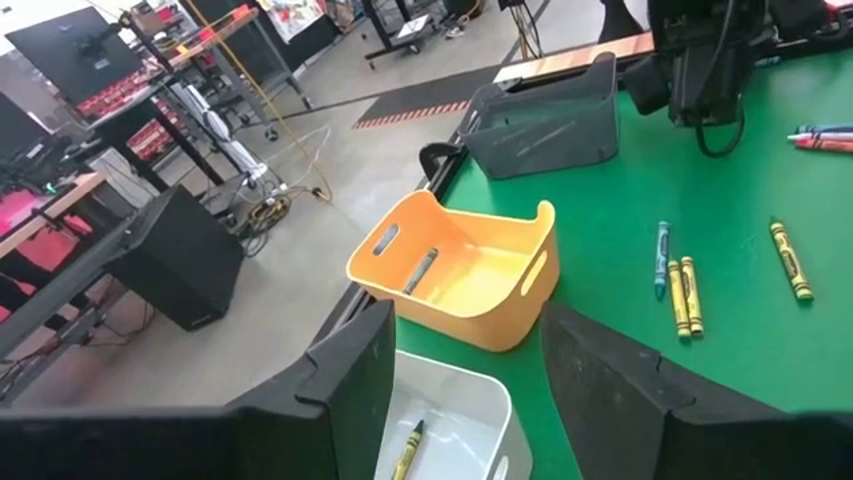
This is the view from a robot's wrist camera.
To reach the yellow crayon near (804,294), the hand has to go right.
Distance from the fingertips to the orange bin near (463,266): 39.4cm.
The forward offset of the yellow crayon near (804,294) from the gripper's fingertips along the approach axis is 18.9cm.
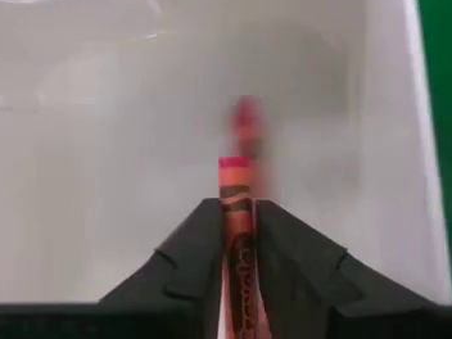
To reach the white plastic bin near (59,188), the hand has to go left.
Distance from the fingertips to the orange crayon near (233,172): 1.7cm.
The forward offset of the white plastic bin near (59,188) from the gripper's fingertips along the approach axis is 4.6cm.
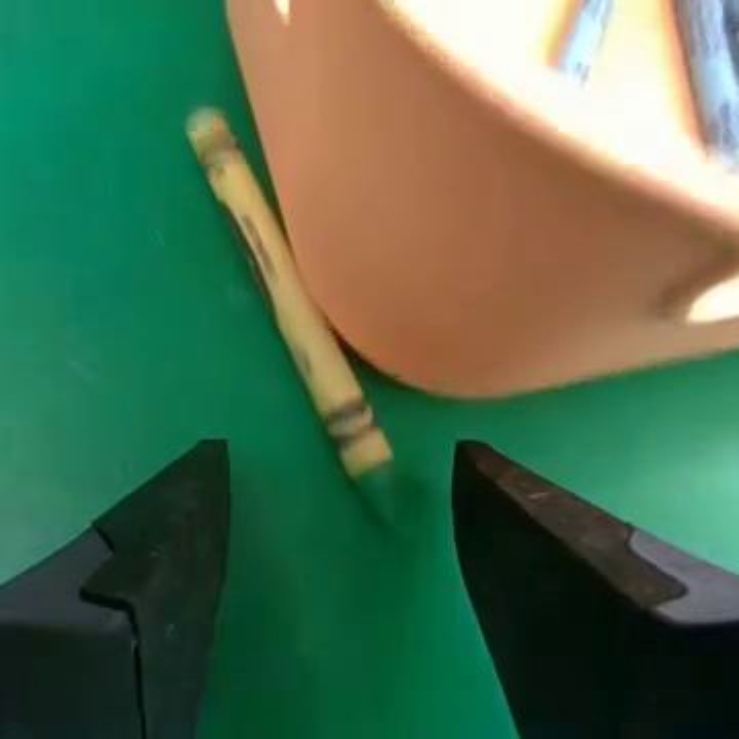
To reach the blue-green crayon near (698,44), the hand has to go right.
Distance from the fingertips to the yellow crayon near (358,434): 0.9cm.
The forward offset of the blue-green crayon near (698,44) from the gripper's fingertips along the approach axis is 8.4cm.
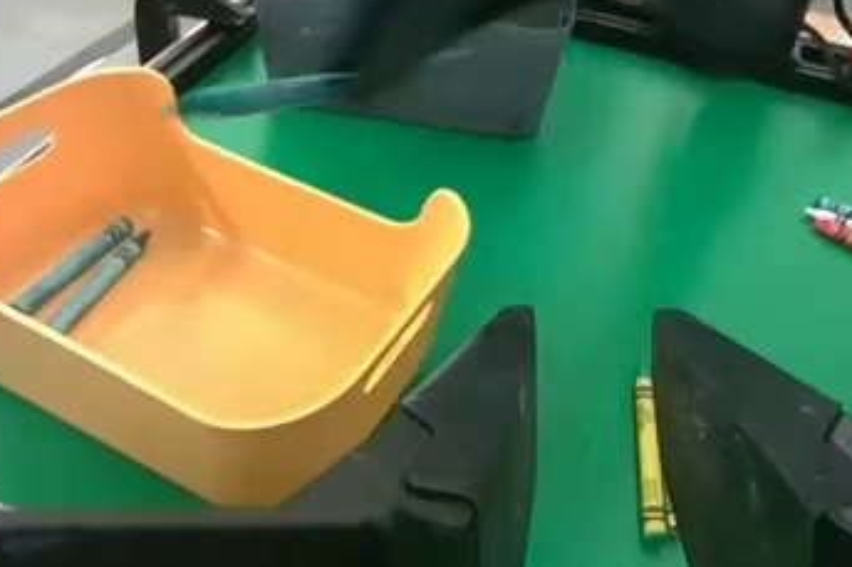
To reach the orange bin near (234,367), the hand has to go left.
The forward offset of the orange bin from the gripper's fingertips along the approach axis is 20.4cm.
